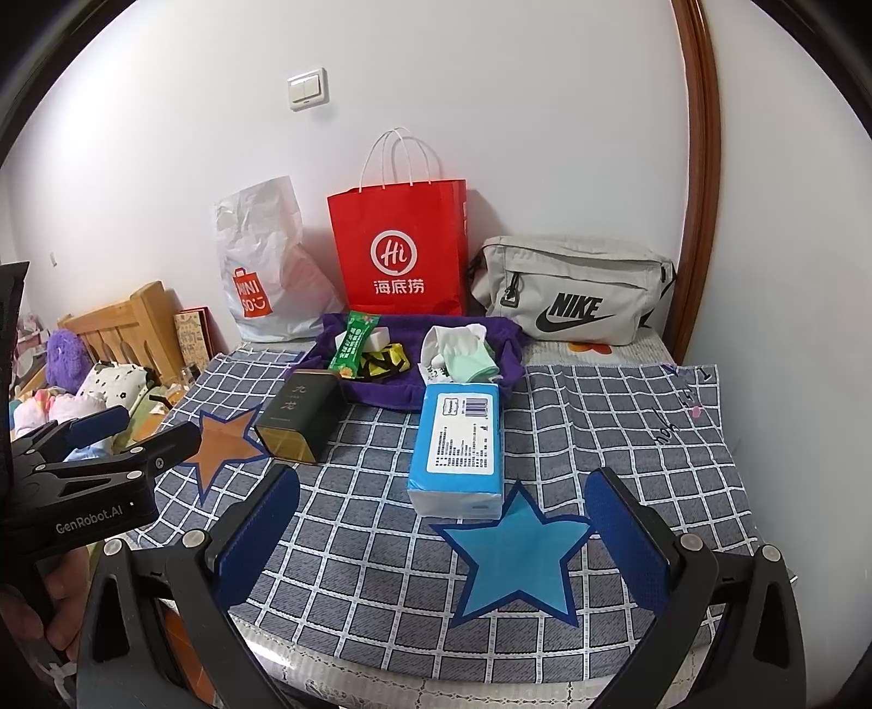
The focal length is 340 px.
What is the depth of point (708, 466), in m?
0.320
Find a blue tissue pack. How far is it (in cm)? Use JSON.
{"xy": [455, 473], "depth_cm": 30.5}
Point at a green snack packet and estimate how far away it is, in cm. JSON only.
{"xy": [346, 360], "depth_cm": 49.3}
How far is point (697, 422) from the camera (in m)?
0.389
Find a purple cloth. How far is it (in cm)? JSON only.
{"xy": [401, 392], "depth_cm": 44.1}
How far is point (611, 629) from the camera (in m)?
0.203
